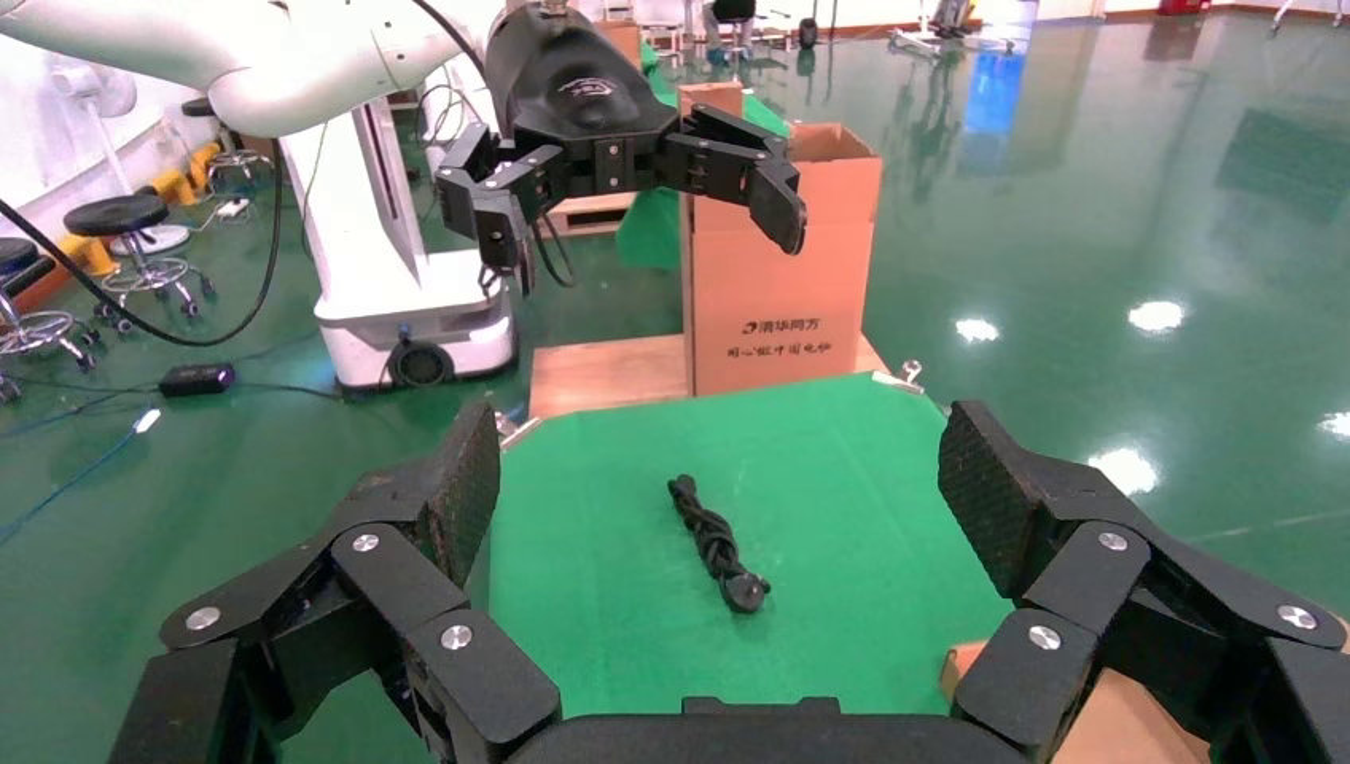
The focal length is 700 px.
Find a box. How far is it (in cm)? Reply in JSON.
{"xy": [771, 301], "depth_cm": 157.5}
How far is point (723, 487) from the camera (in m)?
0.806
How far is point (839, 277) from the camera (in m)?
1.556
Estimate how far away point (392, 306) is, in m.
2.095
